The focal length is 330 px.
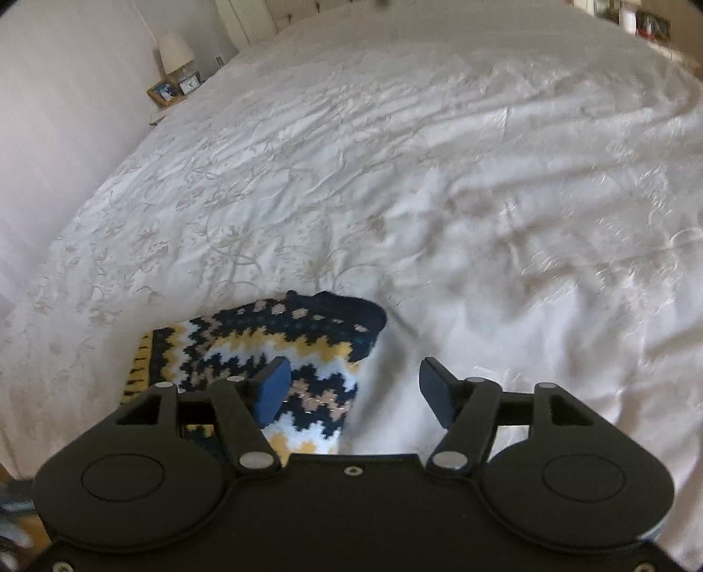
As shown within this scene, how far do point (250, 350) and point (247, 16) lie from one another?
1757 millimetres

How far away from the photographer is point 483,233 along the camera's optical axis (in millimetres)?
278

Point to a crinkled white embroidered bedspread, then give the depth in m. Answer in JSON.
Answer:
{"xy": [439, 175], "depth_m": 0.340}

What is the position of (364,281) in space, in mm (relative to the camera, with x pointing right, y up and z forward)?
(7, 7, 288)

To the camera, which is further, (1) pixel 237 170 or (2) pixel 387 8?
(2) pixel 387 8

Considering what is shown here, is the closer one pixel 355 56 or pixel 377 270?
pixel 377 270

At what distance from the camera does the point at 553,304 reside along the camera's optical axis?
0.217 metres

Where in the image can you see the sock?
[281, 352]

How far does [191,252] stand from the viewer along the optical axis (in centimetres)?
39.5

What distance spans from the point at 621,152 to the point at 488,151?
0.183 m

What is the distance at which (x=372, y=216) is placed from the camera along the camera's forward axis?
335mm

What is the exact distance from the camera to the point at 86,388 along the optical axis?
31.0cm

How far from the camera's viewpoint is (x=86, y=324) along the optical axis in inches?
14.93

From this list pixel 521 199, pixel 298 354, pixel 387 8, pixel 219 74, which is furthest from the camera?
pixel 219 74

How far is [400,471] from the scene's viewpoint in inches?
2.21

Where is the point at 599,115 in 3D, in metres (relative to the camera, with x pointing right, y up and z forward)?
(0.357, 0.255, 0.330)

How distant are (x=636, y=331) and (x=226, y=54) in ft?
6.749

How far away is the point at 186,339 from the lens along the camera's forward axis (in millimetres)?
268

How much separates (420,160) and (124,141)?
1.723m
